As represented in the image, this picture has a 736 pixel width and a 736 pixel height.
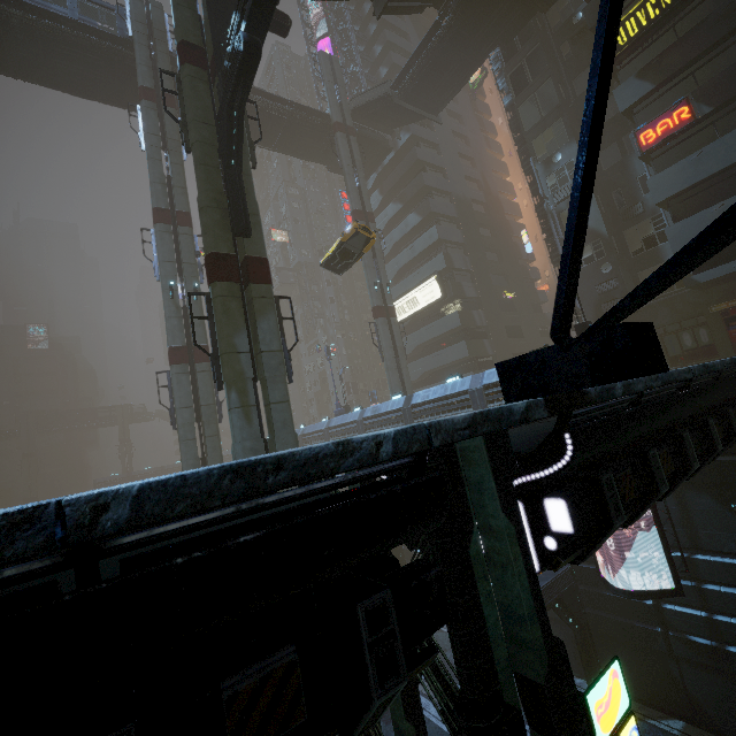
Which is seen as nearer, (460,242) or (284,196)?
(460,242)

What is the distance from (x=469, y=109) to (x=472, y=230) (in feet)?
62.3

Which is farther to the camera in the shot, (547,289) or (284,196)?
(284,196)

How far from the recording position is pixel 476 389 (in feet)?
65.2

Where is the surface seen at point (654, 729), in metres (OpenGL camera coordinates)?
(10.12, -12.76, -12.98)

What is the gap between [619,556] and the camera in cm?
1433

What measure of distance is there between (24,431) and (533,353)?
103952mm

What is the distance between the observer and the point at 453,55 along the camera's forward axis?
90.8ft

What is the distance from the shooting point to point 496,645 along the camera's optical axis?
3.21 meters

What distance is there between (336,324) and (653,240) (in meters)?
43.4

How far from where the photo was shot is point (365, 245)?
68.9 feet

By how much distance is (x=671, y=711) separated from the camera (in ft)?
44.2

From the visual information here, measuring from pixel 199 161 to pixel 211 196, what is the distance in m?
1.44

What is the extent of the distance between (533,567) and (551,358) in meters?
2.70

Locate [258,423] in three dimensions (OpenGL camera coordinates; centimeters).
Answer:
(-362, -184, -1212)

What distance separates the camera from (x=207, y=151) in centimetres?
1366

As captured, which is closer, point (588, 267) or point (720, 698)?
point (720, 698)

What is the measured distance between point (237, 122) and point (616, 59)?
22.9 metres

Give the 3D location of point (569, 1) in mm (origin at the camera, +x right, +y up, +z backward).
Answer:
(14294, 25940, -26062)

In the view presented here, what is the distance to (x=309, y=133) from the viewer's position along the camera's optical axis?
35656 mm

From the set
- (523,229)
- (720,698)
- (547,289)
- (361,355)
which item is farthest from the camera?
(361,355)

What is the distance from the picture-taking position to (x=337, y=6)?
143 ft

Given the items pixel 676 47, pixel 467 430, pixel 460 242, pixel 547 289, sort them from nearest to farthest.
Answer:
1. pixel 467 430
2. pixel 676 47
3. pixel 460 242
4. pixel 547 289
